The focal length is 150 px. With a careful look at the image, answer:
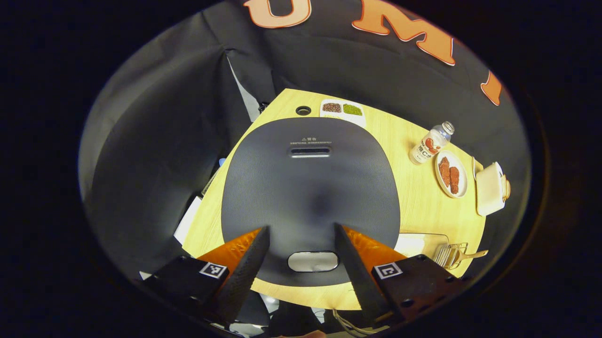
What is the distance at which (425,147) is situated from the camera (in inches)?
11.59

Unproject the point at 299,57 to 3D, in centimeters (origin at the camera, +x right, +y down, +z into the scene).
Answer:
(-1.1, -53.0, 44.7)

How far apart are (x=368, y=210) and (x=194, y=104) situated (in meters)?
0.850

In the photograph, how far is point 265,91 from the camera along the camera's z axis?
844 mm

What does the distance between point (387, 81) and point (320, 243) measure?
57.1 cm

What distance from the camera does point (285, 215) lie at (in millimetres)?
151

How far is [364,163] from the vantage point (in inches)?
6.74

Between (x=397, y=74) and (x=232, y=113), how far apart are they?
982 millimetres

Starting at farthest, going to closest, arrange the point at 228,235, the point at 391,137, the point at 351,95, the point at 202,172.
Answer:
1. the point at 202,172
2. the point at 351,95
3. the point at 391,137
4. the point at 228,235

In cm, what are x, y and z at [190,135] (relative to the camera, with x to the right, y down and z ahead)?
(-61.1, -21.8, 62.9)

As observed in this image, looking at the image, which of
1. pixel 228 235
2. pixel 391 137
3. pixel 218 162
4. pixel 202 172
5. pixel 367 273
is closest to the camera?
pixel 367 273

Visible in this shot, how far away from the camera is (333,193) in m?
0.158

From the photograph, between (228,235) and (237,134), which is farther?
(237,134)

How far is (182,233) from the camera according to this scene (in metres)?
0.696

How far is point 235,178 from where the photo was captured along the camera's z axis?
0.556 ft

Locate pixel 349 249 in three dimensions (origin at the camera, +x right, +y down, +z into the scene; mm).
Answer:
(39, 74, 105)

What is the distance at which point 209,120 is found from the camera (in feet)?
2.373

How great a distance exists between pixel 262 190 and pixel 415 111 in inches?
24.26

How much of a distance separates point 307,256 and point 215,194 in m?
0.346

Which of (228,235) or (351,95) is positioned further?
(351,95)

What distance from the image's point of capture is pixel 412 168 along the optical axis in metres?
0.364

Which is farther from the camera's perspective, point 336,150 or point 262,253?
point 336,150

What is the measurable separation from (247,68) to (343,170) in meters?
0.911
